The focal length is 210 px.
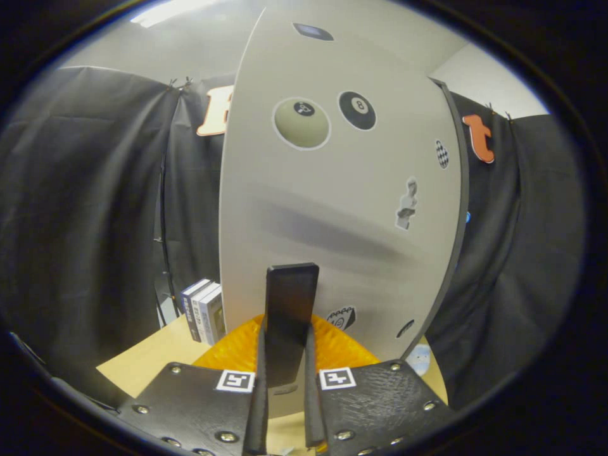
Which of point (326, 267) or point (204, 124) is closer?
point (326, 267)

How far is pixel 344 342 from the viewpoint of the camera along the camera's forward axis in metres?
0.104

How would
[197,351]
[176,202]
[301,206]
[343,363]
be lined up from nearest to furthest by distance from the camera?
[343,363], [301,206], [197,351], [176,202]

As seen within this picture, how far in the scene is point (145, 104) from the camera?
56.2 centimetres

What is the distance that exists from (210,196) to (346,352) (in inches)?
30.48

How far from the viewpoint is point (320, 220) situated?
14.7 cm

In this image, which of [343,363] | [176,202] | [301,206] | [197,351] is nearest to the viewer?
[343,363]

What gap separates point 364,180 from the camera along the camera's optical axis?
15.5cm

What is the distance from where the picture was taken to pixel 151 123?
2.053 feet

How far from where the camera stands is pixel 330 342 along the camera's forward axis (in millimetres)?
105

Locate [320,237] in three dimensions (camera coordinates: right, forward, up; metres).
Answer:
(0.012, 0.149, -0.008)

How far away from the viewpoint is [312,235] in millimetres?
146

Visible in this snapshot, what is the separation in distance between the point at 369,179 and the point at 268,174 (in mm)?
81

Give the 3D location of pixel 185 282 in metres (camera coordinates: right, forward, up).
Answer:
(-0.522, 0.787, -0.277)

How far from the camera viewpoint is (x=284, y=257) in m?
0.140

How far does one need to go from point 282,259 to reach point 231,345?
0.242ft

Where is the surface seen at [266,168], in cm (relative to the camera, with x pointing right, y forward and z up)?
(-2.3, 12.6, 4.4)

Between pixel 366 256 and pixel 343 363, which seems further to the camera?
pixel 366 256

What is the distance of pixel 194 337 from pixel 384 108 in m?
0.863

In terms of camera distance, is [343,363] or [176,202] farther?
[176,202]

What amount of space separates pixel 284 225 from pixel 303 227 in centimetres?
1.4

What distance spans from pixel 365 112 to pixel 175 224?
83.6 cm

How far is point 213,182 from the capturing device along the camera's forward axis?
720 millimetres
